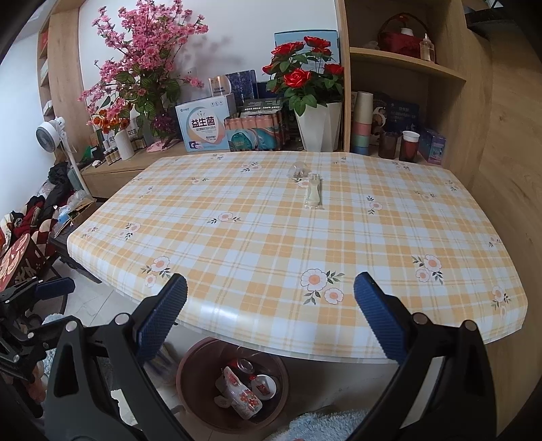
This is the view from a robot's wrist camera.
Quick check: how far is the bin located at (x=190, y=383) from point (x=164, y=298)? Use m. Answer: I'd say 0.497 meters.
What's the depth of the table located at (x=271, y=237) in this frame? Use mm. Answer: Looks like 368 millimeters.
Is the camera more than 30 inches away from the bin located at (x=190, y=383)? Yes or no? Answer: no
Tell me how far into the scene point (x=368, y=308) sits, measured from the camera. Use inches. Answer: About 3.6 inches from the camera.
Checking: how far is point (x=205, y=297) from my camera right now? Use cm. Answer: Looks like 27.9 centimeters.
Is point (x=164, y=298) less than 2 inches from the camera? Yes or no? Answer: no
